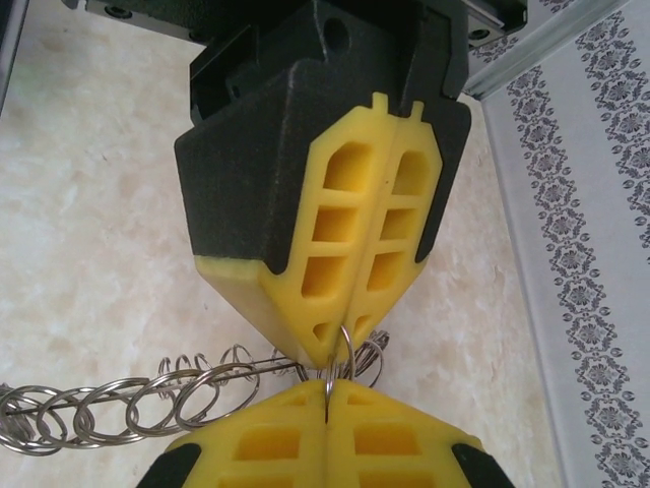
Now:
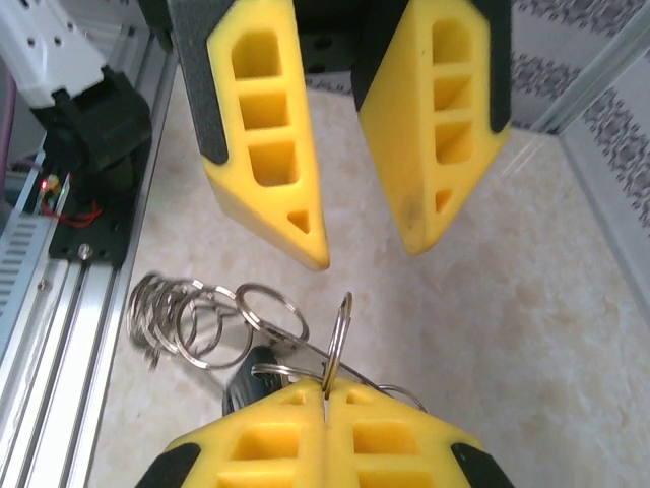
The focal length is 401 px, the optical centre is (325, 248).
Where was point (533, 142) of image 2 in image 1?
hidden
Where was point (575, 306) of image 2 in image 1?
[473, 272]
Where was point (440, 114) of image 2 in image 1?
moved
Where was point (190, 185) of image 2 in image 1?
[77, 74]
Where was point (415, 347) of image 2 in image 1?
hidden
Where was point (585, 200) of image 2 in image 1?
[494, 171]
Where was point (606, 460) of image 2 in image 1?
[477, 409]
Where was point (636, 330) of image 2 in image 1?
[514, 298]
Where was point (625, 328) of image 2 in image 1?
[506, 295]
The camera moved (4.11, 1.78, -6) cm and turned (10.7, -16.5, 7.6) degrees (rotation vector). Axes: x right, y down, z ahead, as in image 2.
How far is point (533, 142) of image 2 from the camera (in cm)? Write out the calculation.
Same point in image 1: hidden, so can't triangulate
Estimated depth ≈ 74.9 cm
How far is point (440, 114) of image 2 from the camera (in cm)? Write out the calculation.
Same point in image 1: it moved, so can't triangulate
Estimated depth ≈ 9.8 cm
